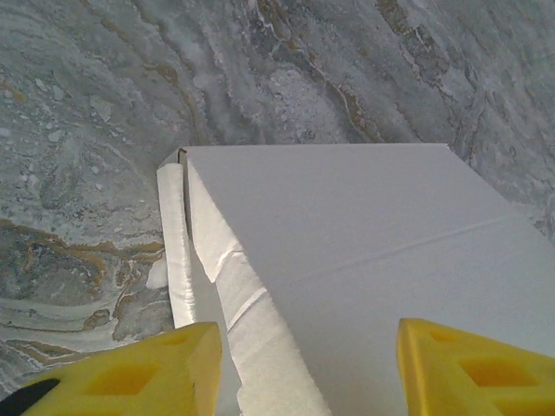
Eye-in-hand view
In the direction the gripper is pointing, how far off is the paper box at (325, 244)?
Looks like 2.0 inches.

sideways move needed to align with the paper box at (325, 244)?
Estimate: 0.3 inches to the right.

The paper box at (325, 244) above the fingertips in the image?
Yes.

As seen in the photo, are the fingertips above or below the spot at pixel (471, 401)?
The fingertips appear above the spot at pixel (471, 401) in the photo.

